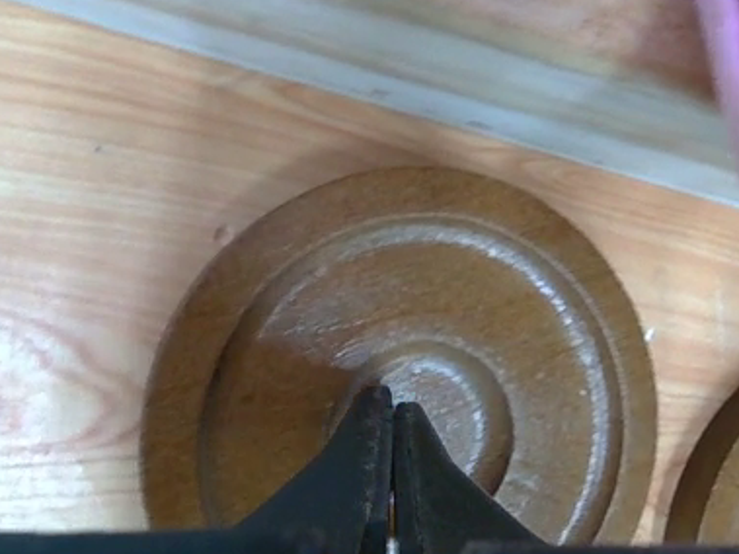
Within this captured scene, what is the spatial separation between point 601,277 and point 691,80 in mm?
53

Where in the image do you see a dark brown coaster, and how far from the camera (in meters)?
(502, 297), 0.156 meters

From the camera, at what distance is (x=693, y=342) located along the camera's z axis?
181 mm

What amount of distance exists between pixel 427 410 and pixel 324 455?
4.8 centimetres

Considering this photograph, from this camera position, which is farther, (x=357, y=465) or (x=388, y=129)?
(x=388, y=129)

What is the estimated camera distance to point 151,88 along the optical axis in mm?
145

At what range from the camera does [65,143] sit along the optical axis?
0.141 m

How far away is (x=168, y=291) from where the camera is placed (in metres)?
0.146

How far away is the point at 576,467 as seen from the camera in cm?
16.2

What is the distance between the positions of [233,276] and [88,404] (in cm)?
3.6

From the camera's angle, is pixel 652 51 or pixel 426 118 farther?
pixel 426 118

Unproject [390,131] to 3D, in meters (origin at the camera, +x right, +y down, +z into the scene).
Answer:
(0.005, -0.030, 0.159)

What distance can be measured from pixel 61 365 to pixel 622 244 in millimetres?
123

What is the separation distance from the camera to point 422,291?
0.151 m

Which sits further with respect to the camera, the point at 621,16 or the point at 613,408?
the point at 613,408

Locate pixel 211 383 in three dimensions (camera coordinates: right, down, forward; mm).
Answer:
(-29, 20, 141)

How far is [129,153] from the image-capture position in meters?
0.144

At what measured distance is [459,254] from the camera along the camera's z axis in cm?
15.3
